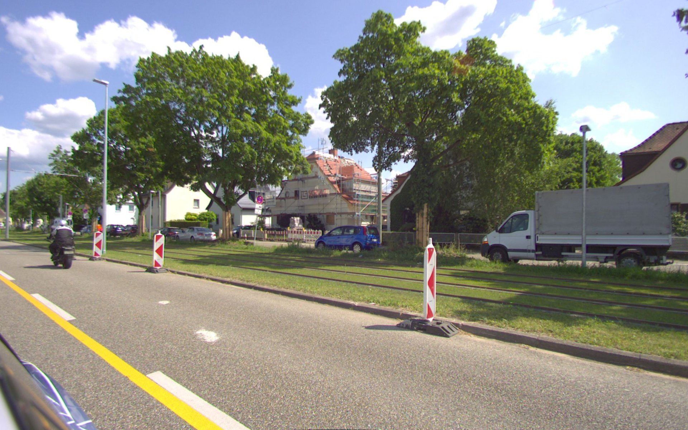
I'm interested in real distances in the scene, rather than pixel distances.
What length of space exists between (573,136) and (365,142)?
31150 millimetres

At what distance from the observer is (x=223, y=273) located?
10714 millimetres

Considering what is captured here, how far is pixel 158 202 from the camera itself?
5261 cm

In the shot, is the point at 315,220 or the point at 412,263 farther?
the point at 315,220

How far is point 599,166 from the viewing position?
38.3 m

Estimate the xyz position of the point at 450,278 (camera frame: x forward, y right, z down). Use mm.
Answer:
(10296, 3211, 1813)

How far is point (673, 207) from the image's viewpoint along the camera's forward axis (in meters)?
10.8

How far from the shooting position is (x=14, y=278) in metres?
9.53

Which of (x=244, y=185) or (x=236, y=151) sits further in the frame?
(x=244, y=185)

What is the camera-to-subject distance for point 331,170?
41.5m

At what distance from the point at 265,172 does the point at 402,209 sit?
41.5ft

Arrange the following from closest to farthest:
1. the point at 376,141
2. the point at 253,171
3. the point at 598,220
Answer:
the point at 598,220 → the point at 376,141 → the point at 253,171

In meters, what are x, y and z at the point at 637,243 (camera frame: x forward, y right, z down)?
(11.32, 9.46, 0.90)

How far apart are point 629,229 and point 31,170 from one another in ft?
179

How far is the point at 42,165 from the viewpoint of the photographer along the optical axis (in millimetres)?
42601

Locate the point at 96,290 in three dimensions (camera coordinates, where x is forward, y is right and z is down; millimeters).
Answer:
(7914, -5365, 1647)

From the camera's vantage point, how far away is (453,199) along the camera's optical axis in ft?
78.2

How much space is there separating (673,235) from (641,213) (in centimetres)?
98

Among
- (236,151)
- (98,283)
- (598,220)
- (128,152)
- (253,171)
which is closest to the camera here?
(98,283)

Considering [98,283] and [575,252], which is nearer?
[98,283]

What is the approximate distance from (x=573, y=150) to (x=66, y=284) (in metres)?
44.2

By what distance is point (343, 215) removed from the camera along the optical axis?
1429 inches

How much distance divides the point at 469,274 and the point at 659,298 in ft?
14.5
